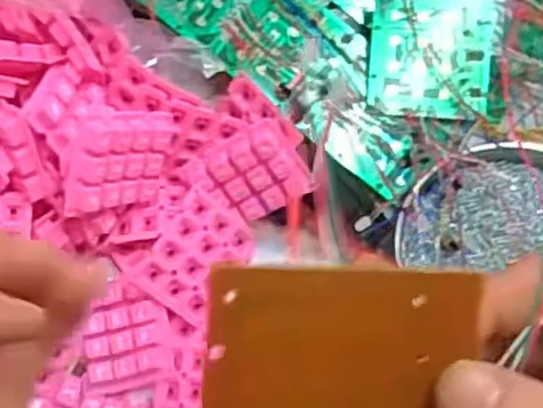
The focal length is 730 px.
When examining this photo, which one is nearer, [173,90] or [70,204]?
[70,204]

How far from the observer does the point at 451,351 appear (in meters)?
0.179

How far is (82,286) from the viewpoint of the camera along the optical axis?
0.206 metres

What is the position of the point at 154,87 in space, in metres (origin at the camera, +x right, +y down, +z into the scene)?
(-0.059, -0.058, 0.373)

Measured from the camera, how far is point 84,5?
38.5 cm

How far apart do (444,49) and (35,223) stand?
0.246m

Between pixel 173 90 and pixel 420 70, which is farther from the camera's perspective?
pixel 420 70

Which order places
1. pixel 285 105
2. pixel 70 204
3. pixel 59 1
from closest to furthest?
1. pixel 70 204
2. pixel 59 1
3. pixel 285 105

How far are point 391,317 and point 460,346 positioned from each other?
0.019 m

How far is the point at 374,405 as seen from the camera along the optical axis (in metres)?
0.179

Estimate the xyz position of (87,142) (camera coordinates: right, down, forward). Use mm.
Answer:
(-84, -28, 332)

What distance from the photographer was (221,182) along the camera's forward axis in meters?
0.390

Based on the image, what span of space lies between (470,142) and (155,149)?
183 millimetres

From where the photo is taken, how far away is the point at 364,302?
0.575ft

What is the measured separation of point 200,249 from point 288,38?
138 millimetres

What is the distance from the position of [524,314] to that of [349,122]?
24.8cm

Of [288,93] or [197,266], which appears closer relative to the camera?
[197,266]

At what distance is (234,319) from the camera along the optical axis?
0.550 feet

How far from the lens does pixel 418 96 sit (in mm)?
428

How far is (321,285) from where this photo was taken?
17.2cm

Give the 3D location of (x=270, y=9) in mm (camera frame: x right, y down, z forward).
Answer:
(-1, -111, 434)

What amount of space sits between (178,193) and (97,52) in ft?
0.281

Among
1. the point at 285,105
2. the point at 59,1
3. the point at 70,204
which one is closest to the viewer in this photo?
the point at 70,204
